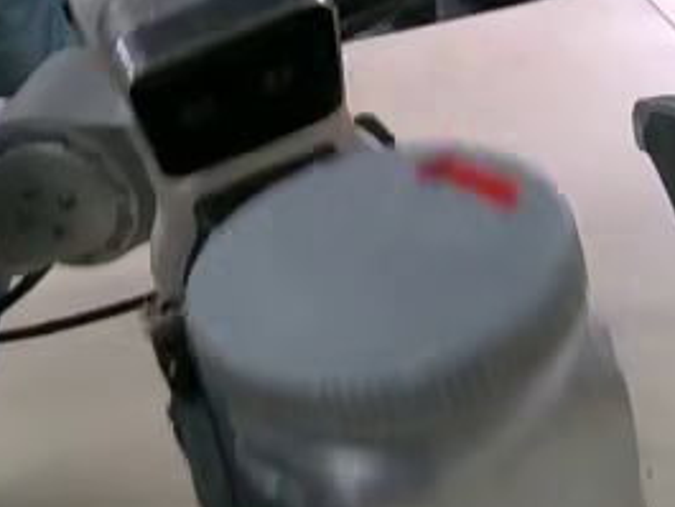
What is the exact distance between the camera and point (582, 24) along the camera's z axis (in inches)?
25.19

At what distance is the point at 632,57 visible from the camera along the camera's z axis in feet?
1.947

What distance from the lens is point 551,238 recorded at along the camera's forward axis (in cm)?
11.9

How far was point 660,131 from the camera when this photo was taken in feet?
0.346

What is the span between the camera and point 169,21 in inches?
7.64

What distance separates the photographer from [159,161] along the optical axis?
207 mm

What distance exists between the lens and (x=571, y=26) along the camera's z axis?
64.0 centimetres
